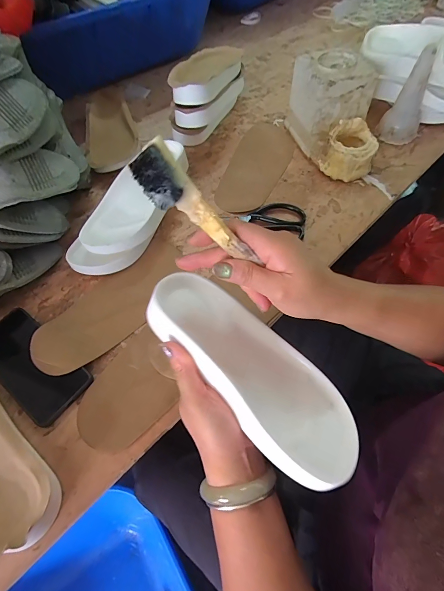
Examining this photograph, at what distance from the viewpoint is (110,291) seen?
461 millimetres

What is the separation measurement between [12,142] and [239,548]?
0.497 metres

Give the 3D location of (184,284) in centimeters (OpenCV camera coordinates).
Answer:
(-3.8, -1.1, 32.1)

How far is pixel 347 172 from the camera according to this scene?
537 millimetres

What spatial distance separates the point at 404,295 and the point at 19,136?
486 mm

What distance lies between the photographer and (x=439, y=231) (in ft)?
3.566

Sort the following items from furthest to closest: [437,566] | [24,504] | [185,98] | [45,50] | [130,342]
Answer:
[45,50] → [185,98] → [130,342] → [24,504] → [437,566]

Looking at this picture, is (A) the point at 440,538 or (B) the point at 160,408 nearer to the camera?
(A) the point at 440,538

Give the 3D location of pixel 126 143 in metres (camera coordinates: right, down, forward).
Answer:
(-0.181, -0.288, 0.601)

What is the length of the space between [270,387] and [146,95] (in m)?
0.758

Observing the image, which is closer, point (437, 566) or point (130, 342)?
point (437, 566)

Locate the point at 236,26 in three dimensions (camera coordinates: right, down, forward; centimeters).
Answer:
(4.0, -75.6, 90.2)

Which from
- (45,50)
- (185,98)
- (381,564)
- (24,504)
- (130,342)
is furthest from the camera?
(45,50)

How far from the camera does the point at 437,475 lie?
206mm

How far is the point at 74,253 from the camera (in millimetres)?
455

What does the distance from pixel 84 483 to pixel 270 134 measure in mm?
662

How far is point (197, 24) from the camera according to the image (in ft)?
2.444

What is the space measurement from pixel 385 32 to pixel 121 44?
0.535 metres

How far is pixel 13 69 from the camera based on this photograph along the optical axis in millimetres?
415

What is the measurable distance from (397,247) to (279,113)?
0.648 metres

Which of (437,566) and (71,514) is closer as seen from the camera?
(437,566)

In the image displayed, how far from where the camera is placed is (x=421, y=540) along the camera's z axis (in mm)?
181

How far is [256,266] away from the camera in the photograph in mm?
266
